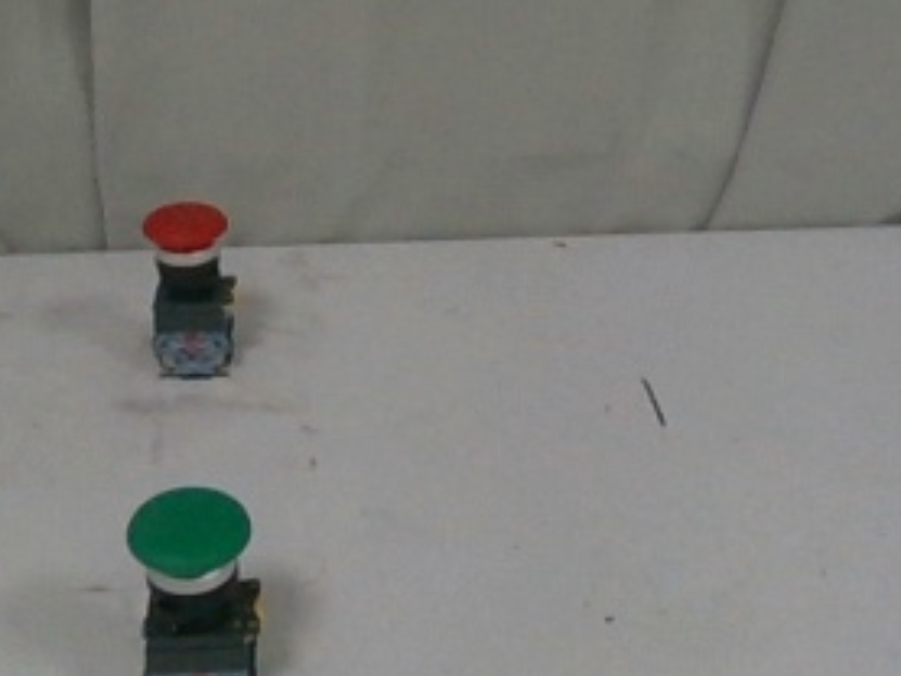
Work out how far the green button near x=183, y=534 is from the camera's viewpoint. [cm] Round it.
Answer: Approximately 40 cm.
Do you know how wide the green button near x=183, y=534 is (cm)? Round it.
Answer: Approximately 4 cm.
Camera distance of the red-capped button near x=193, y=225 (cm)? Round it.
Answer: Approximately 58 cm.
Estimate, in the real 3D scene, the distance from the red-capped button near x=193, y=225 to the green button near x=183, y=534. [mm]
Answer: Approximately 213 mm.
